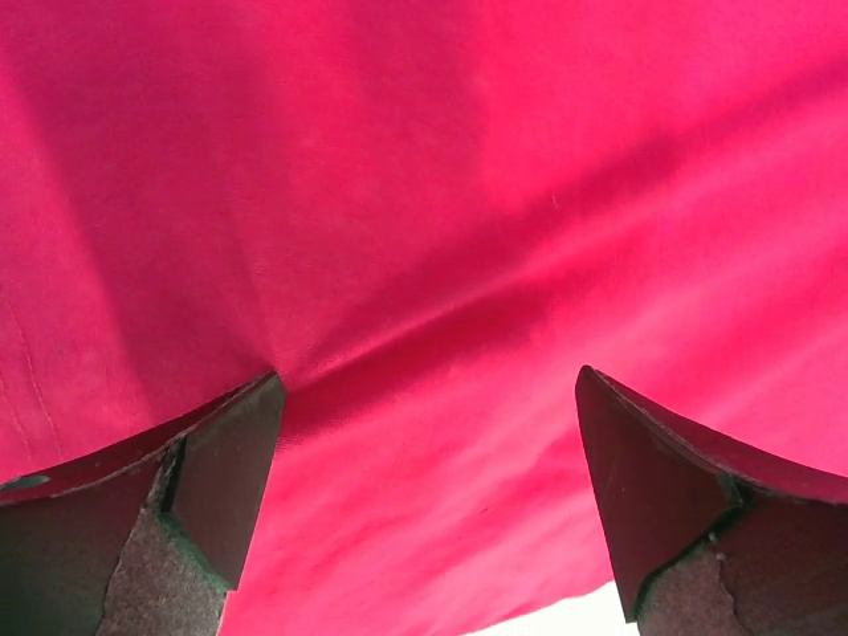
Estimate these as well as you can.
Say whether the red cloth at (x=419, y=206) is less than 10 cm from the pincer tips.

Yes

